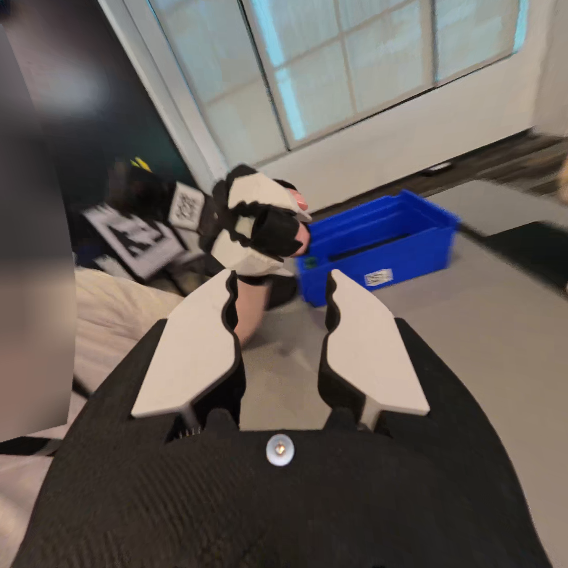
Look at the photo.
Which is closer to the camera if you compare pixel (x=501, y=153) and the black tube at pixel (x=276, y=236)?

black tube at pixel (x=276, y=236)

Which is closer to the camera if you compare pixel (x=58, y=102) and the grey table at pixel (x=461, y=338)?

grey table at pixel (x=461, y=338)

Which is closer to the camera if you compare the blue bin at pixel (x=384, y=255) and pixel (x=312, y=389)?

pixel (x=312, y=389)

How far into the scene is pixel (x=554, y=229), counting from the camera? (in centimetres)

43.4

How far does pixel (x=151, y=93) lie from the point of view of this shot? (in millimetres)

2109

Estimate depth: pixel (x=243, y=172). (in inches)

7.6

